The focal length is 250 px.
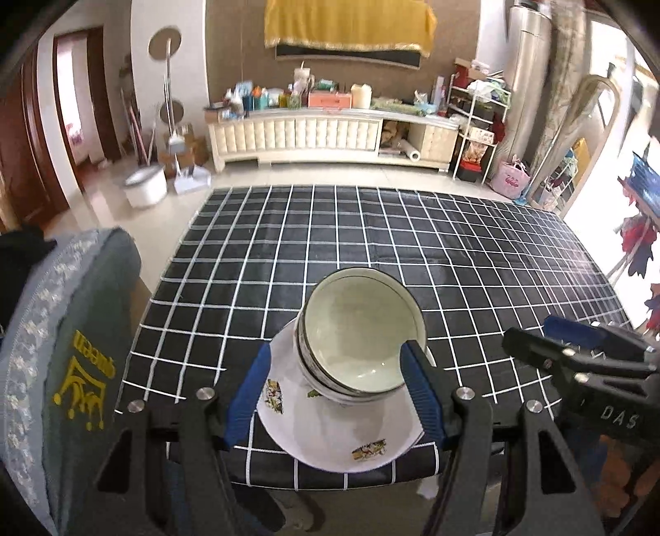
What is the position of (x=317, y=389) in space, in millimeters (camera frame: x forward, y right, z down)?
(189, -13, 90)

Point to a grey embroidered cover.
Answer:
(83, 330)

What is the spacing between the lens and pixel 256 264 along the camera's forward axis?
399 mm

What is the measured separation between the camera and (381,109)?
139.8 cm

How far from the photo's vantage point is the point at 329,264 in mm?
410

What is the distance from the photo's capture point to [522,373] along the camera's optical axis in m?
0.279

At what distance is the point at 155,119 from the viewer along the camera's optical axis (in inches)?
54.65

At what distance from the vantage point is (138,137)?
4.179 feet

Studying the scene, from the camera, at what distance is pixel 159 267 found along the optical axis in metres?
0.971

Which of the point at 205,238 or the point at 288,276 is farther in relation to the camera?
the point at 205,238

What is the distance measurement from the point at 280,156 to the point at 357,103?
636 millimetres

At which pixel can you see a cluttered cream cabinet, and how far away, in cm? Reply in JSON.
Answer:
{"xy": [330, 132], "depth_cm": 147.5}

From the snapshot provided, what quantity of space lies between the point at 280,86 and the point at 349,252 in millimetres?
1748

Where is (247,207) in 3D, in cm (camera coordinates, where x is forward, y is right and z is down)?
(51.2, -18.5, -14.9)

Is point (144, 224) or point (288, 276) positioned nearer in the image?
point (288, 276)

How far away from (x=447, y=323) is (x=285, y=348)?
0.763ft

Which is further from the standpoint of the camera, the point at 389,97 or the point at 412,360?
the point at 389,97

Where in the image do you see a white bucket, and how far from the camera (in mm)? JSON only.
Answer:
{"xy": [144, 186], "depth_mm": 1157}

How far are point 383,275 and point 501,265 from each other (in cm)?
36.9

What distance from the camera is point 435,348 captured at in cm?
31.3

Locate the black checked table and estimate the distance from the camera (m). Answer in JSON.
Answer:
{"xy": [454, 256], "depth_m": 0.442}
